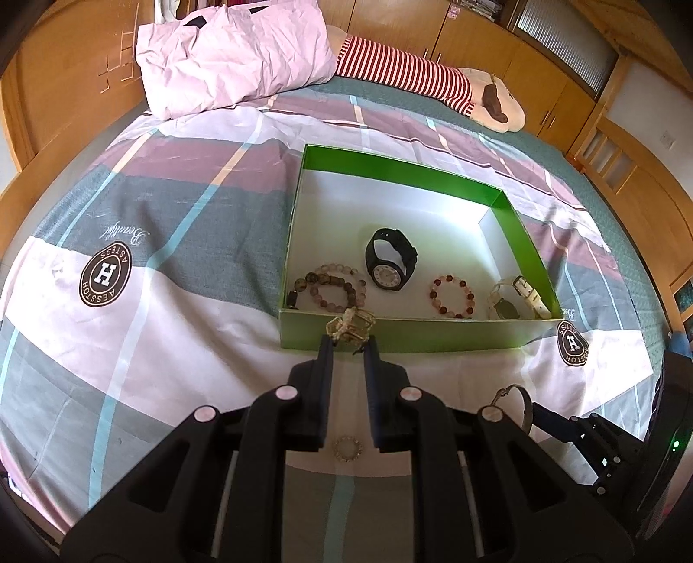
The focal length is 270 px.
The white watch located at [515, 297] is how far from the green box located at [402, 335] (cm)?
14.6
is the green box located at [402, 335] nearer to camera compared to point [558, 155]
Yes.
Checking: how far is the striped plush toy located at [415, 73] from my camera right now (cm)?
73.9
How much distance separates the camera from the plaid sheet located at [173, 338] (cm)?
19.1
How distant is point [466, 227] from the plaid sheet located at [173, 338] (cm)?
39.1
If you measured straight from point [296, 349] to the striped plush toy located at [415, 73] with a ruler, what would you get (cm)?
99.6
